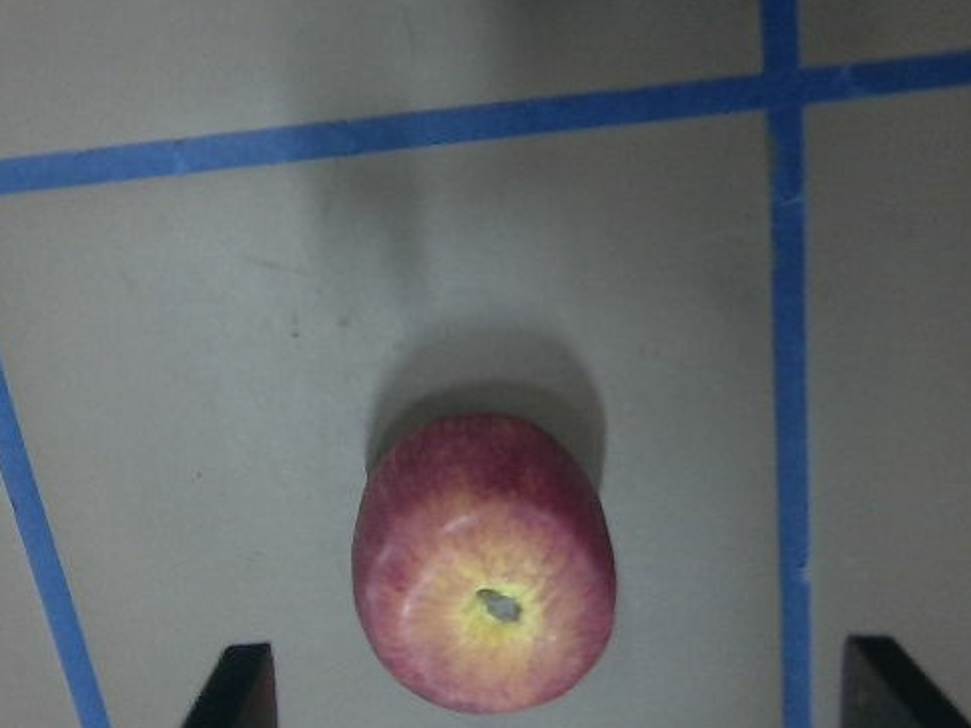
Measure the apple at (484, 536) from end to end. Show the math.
Actual size ≈ 7.9 cm
Edges: (484, 414), (484, 712)
Apparent size = 712 - 414 = 298 px
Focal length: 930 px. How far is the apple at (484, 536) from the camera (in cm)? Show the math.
Depth = focal length × actual size / apparent size = 930 × 7.9 / 298 = 24.7 cm
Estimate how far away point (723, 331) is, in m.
0.275
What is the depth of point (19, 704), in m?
0.312
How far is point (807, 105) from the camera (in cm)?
25.3
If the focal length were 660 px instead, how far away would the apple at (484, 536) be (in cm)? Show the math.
Depth = focal length × actual size / apparent size = 660 × 7.9 / 298 = 17.5 cm
